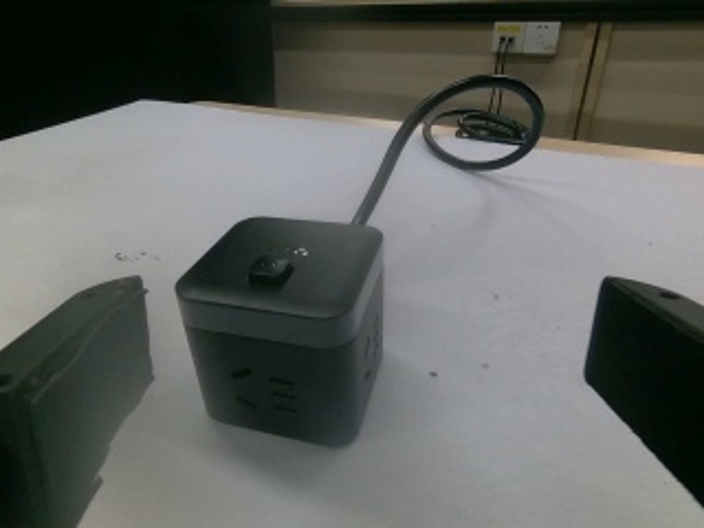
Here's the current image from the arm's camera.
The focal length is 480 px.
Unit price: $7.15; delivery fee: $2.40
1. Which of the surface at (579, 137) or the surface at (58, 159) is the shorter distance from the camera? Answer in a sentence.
The closer one is the surface at (58, 159).
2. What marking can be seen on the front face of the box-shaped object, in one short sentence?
The front face has several dark, narrow slots in it.
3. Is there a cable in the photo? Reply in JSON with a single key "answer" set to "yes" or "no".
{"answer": "yes"}
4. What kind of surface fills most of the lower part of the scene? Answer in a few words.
A flat white tabletop
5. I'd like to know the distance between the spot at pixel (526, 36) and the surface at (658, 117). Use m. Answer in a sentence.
It's about 0.42m.
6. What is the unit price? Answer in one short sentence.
The unit price is $7.15.
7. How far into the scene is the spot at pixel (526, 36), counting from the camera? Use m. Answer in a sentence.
Its depth is about 1.39m.
